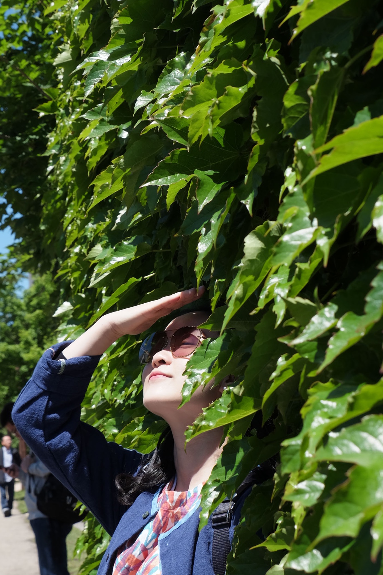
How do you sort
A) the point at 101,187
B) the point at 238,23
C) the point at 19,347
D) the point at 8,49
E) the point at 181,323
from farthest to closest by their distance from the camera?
the point at 19,347
the point at 8,49
the point at 101,187
the point at 181,323
the point at 238,23

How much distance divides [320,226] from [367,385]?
0.25 m

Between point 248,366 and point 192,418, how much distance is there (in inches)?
23.1

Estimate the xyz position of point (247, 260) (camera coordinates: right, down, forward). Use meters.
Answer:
(0.10, -0.05, 1.11)

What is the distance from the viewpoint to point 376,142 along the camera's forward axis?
792mm

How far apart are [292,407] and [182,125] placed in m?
0.67

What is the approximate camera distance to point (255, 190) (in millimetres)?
1220

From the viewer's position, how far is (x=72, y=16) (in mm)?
3026

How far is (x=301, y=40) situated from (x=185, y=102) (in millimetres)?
367

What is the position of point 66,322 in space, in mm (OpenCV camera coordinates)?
(-636, 178, 3183)

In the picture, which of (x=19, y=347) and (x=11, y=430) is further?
(x=19, y=347)

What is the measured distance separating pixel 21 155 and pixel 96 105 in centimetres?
379

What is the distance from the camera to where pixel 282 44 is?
4.21 feet

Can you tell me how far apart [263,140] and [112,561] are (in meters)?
1.31

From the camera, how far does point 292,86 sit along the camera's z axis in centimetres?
100

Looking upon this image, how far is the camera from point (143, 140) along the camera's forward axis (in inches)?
69.0

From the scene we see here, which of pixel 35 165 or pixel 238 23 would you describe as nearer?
pixel 238 23

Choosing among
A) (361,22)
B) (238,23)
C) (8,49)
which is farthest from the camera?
(8,49)

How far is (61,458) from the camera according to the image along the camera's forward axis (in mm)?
2001

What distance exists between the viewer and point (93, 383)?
2817 millimetres

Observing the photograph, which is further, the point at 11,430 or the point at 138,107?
the point at 11,430

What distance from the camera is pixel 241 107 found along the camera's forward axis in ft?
4.18

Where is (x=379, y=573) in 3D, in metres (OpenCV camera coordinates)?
(0.20, 0.31, 0.69)
